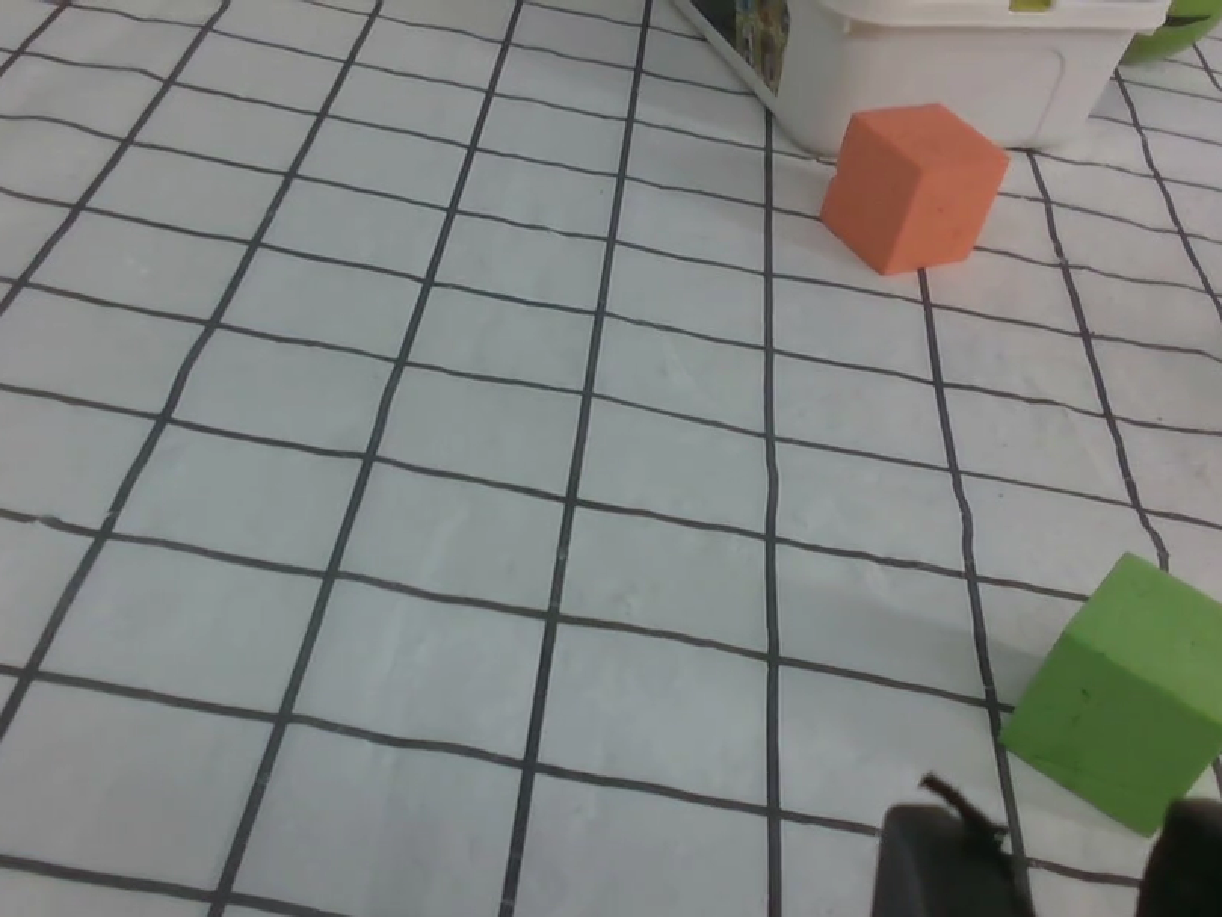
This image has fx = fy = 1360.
the green cube seen at x=1138, y=686 or the orange cube seen at x=911, y=186 farther away - The orange cube.
grip width for the orange cube seen at x=911, y=186 - 48 mm.
estimated depth of the box - 440 mm.
